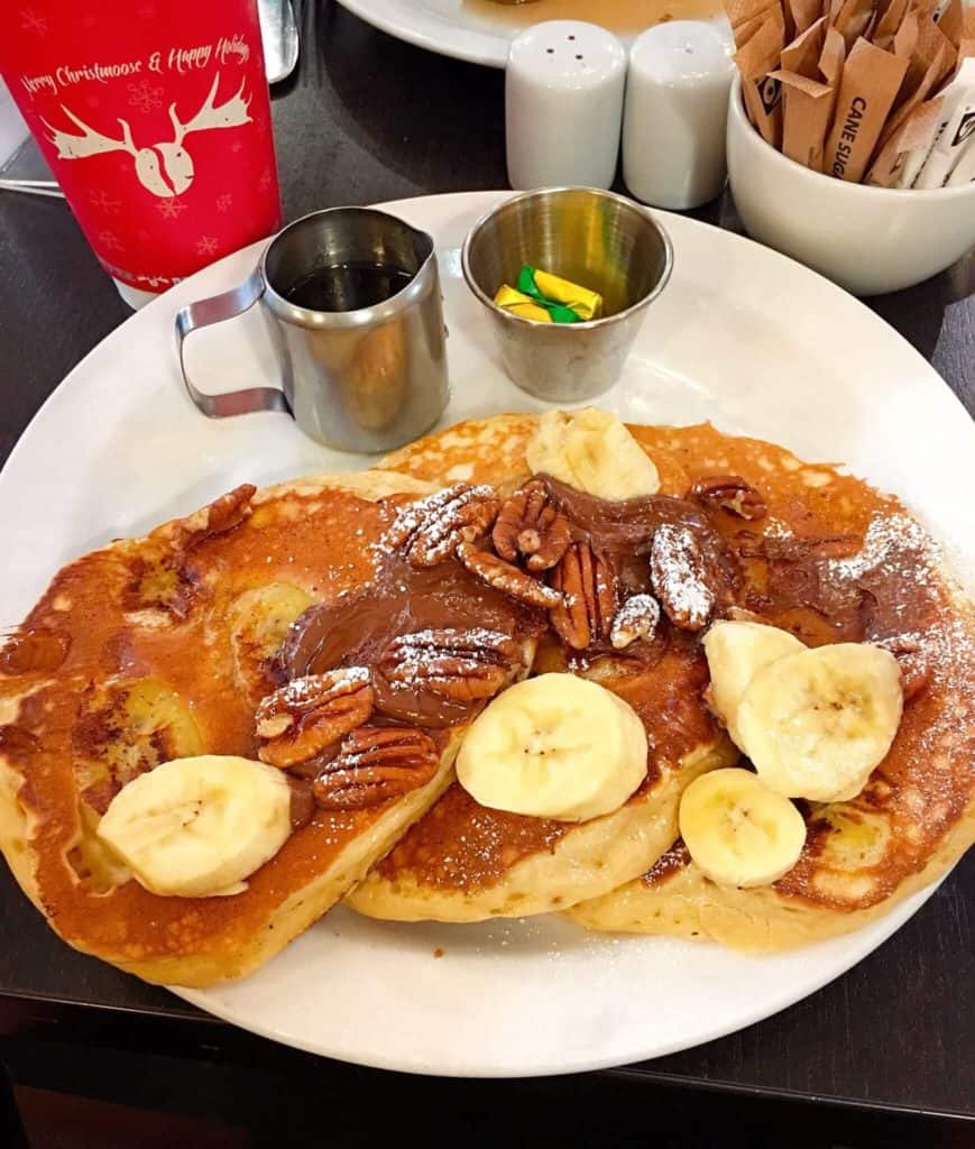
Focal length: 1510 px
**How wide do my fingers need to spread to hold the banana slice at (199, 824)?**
Best guess: 1.3 in.

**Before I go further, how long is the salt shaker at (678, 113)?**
Probably 2.4 in.

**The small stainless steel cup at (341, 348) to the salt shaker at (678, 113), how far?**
I'd say 5.6 in.

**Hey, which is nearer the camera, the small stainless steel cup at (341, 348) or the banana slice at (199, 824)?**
That's the banana slice.

